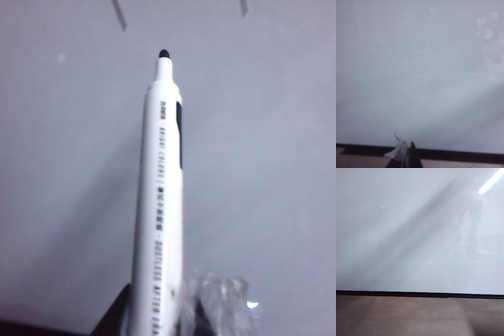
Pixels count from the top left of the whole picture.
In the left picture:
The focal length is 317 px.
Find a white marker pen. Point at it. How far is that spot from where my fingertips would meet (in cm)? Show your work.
Where the fingertips would meet: pixel (160, 290), depth ≈ 9.6 cm
White marker pen: pixel (160, 203), depth ≈ 9.8 cm
Ahead = object depth - fingertip depth = 9.8 - 9.6 = 0.2 cm
Right of the fingertips ≈ 0.0 cm
Down from the fingertips ≈ -2.6 cm
Distance = √(ahead² + right² + down²) = √(0.2² + 0.0² + (-2.6)²) = 2.6 cm
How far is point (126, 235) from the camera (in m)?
0.384
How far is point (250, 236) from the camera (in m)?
0.337
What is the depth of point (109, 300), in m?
0.472
